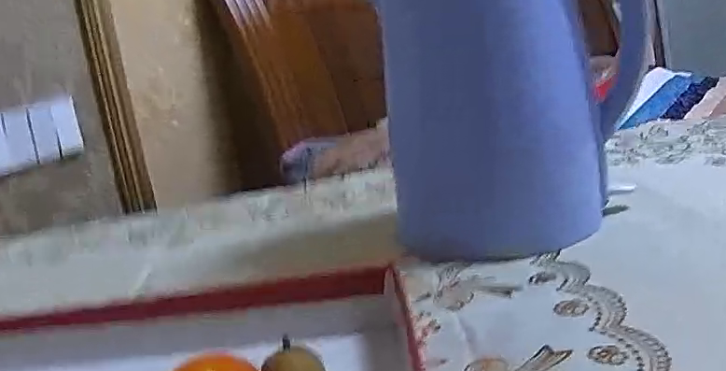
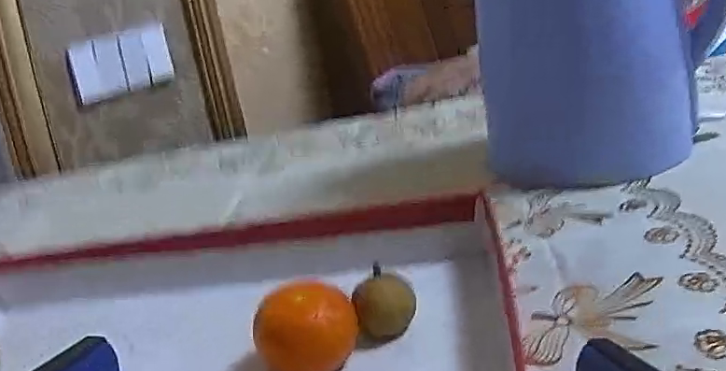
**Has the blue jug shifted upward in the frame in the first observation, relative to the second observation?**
no

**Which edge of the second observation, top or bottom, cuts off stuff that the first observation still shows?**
top

